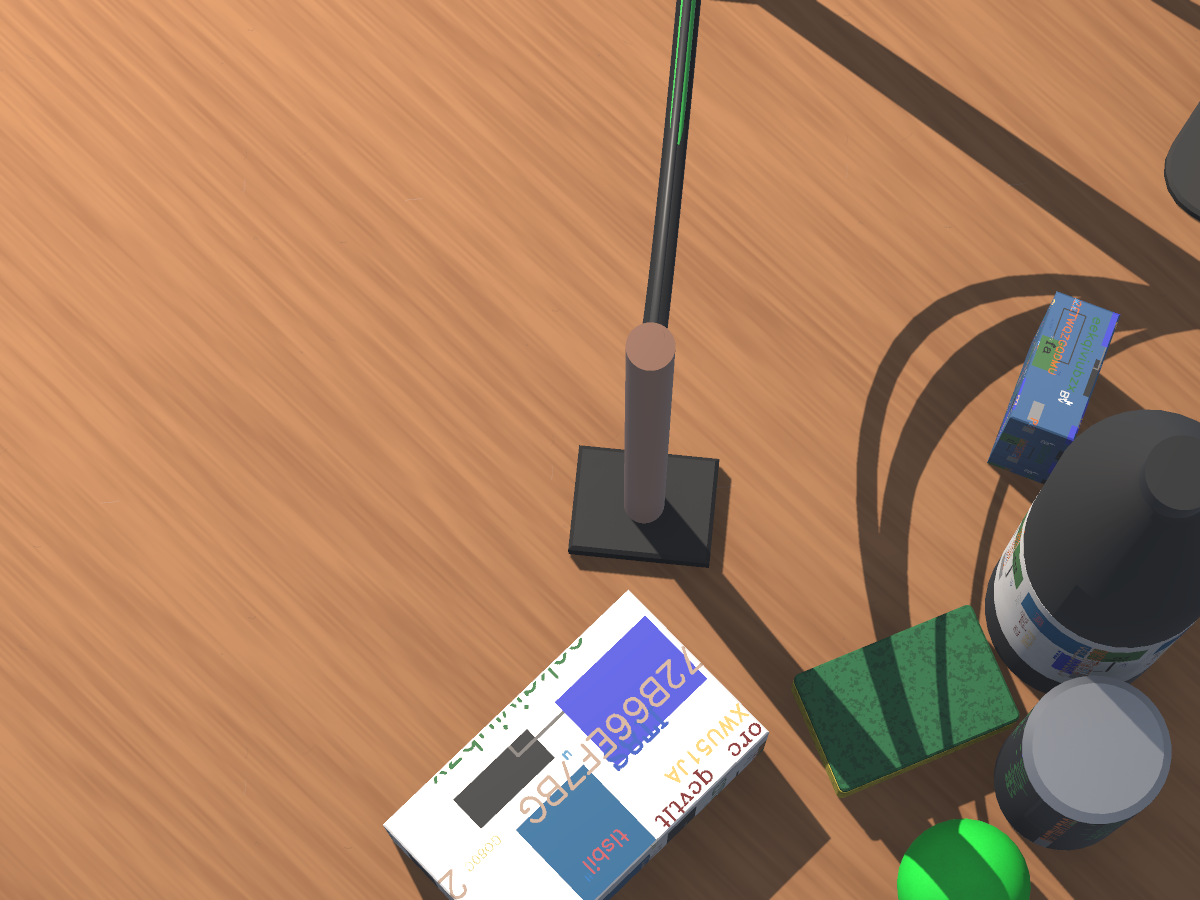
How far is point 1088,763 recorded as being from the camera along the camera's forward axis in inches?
57.92

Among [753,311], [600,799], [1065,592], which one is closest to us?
[1065,592]

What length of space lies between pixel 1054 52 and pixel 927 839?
408 millimetres

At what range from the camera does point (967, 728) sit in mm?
1567

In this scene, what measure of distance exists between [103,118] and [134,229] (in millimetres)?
60

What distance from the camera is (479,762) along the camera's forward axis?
1.53 metres

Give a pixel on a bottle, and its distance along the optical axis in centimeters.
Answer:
(1104, 555), 135.7 centimeters

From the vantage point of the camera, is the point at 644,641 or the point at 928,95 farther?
the point at 928,95

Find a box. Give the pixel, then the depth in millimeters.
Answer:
[1053, 387], 1532 millimeters

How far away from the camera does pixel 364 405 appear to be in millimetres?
1633

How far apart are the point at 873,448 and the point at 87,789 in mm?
412

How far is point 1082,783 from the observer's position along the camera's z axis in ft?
4.82

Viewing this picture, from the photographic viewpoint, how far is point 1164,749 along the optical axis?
147.3 cm

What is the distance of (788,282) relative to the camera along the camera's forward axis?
164.6cm

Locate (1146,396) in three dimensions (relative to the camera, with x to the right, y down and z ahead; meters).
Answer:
(0.267, -0.026, 1.633)

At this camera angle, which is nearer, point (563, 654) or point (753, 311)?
point (563, 654)

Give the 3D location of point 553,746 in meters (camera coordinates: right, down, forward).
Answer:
(-0.021, 0.136, 1.533)

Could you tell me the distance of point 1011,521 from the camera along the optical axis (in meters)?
1.62

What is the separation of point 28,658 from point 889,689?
16.24 inches
